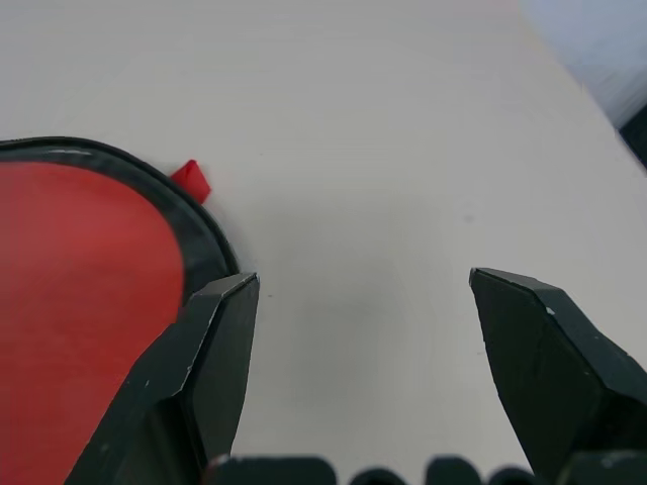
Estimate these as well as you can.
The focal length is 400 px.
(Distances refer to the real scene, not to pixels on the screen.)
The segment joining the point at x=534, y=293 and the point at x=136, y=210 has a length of 0.198 metres.
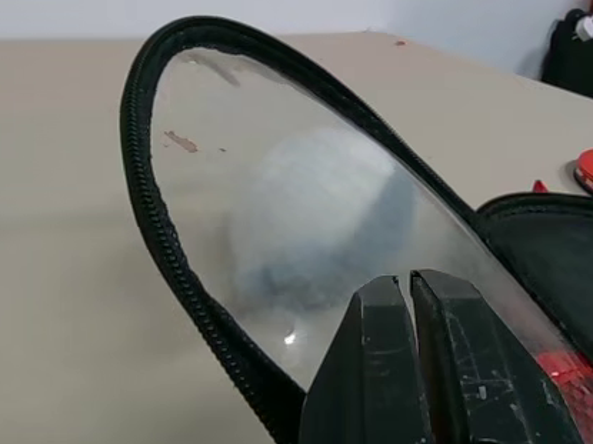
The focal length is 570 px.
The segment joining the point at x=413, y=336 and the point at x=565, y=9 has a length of 1.171 metres.
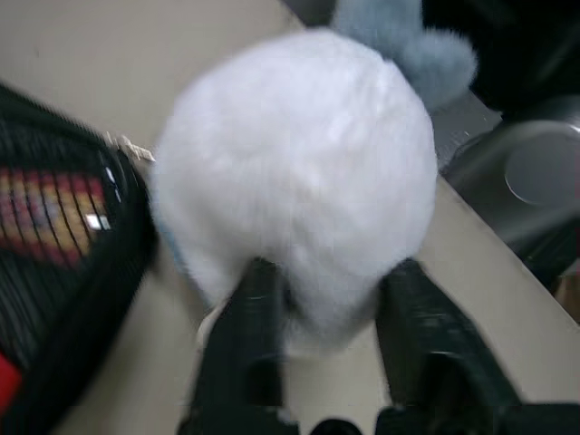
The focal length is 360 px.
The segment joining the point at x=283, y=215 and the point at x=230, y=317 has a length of 0.023 metres.
